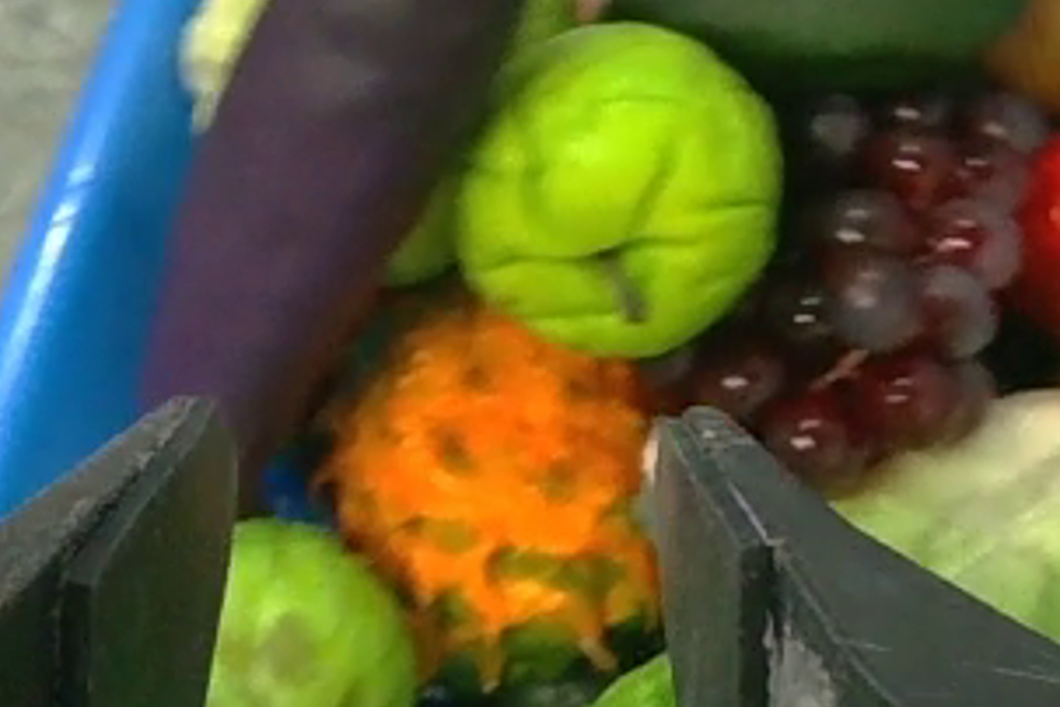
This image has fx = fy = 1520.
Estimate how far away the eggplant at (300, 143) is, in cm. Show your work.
Actual size ≈ 4.6 cm
Endpoints: (219, 98), (421, 211)
Size in pixels = sqrt((421 - 219)^2 + (211 - 98)^2) = 231 px
Depth = focal length * actual size / size in pixels = 1520 * 4.6 / 231 = 30.3 cm
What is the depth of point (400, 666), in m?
0.317
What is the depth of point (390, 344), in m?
0.356
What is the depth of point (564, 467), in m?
0.333
